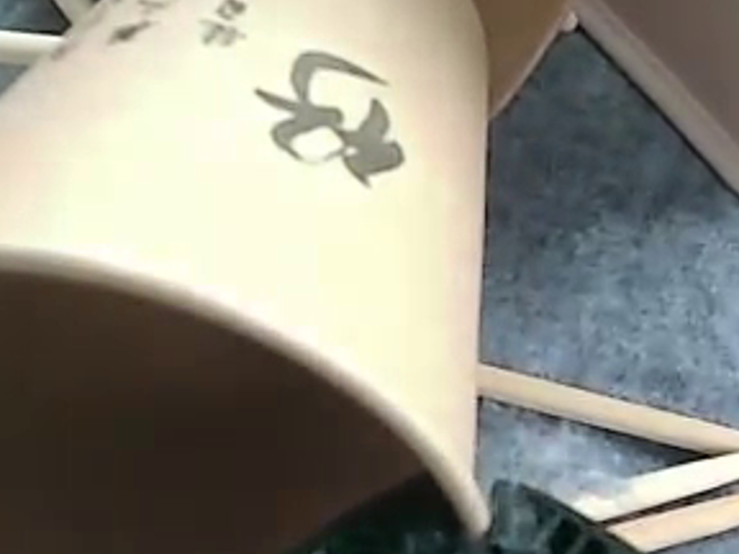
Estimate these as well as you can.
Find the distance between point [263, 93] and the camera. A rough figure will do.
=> ~118 mm.
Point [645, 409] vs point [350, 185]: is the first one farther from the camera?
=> Yep.
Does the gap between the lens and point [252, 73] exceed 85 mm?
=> Yep.
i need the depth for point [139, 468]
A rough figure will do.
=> ~157 mm.
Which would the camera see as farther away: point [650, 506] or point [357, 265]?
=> Point [650, 506].
